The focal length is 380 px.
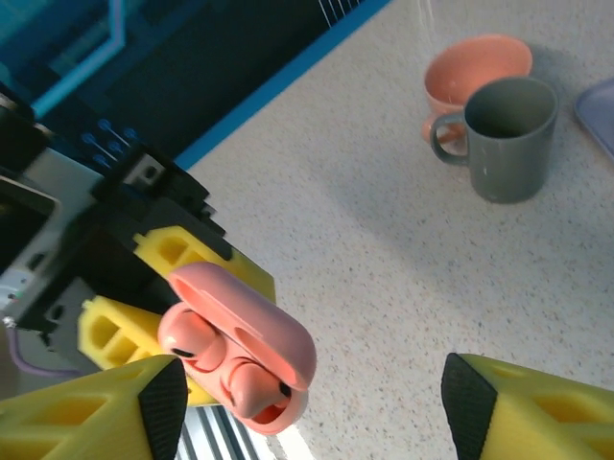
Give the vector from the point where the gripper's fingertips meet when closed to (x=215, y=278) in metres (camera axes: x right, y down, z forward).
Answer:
(-0.032, -0.020, 0.030)

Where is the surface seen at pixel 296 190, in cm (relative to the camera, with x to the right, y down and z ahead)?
(-1.7, -6.5, 56.1)

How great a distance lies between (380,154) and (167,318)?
17.56 inches

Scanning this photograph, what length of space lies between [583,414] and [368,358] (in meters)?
0.350

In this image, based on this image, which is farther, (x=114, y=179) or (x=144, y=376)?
(x=114, y=179)

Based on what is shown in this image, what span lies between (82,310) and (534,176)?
1.343 ft

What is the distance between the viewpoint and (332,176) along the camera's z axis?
54.5cm

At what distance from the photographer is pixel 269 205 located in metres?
0.568

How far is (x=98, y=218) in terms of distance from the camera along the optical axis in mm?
158

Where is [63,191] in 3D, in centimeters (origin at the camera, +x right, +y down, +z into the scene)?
(-10.2, -1.8, 15.4)

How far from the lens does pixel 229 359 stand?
12.8cm

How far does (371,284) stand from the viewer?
17.35 inches

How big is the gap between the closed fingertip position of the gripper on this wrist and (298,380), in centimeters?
2.1

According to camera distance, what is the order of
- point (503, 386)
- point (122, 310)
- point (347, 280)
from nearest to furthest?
point (503, 386) → point (122, 310) → point (347, 280)

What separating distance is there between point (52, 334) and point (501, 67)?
51.7 cm

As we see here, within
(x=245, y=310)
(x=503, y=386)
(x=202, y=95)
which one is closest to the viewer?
(x=503, y=386)

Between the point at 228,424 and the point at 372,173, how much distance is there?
14.28 inches

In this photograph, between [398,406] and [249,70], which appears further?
[249,70]

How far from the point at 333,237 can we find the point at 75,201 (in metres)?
0.360

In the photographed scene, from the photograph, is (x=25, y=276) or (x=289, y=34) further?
(x=289, y=34)

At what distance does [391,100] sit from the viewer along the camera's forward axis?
1.871ft

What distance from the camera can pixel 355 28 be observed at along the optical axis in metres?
0.715

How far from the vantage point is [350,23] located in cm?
72.8

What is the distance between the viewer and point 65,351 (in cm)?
14.2

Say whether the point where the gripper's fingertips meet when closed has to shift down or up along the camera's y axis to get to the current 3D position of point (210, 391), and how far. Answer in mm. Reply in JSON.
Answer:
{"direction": "down", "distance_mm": 20}

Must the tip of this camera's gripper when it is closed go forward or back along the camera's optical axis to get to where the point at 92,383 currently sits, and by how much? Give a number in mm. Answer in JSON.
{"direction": "back", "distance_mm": 20}

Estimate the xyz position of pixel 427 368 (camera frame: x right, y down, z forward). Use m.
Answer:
(0.119, 0.135, 0.373)
